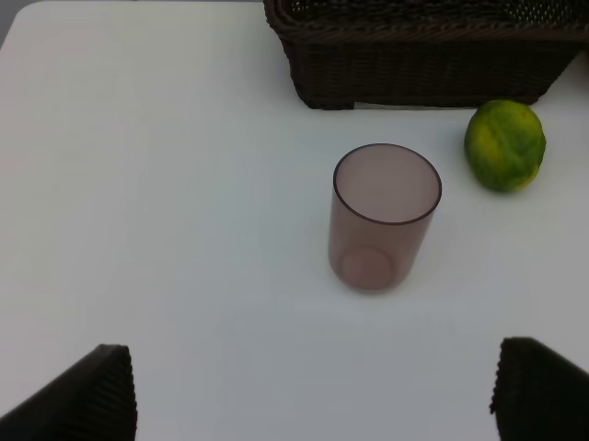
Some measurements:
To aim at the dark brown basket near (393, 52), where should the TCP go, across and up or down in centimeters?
right: 7.7 centimeters, up: 2.4 centimeters
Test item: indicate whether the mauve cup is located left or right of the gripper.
right
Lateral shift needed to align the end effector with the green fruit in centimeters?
right: 15.6 centimeters
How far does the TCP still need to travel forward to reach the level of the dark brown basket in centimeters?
37.8 centimeters
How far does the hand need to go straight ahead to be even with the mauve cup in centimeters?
24.6 centimeters
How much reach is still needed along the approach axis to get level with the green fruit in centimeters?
31.9 centimeters
